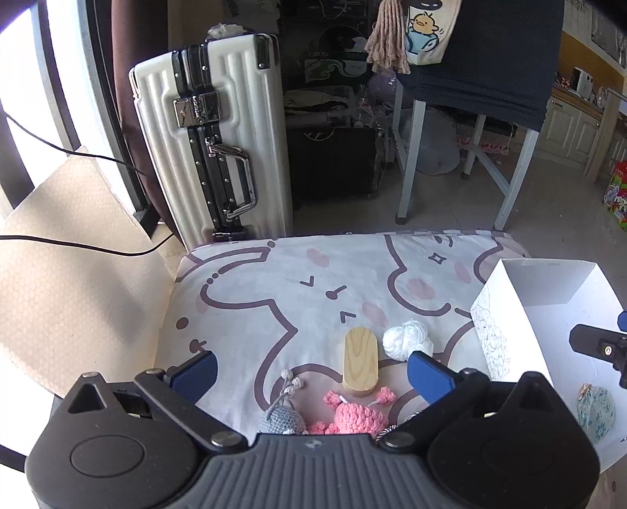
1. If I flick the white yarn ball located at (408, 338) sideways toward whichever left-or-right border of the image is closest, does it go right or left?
right
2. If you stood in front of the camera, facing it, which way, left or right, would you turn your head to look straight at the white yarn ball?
left
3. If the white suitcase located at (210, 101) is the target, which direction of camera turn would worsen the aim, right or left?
right
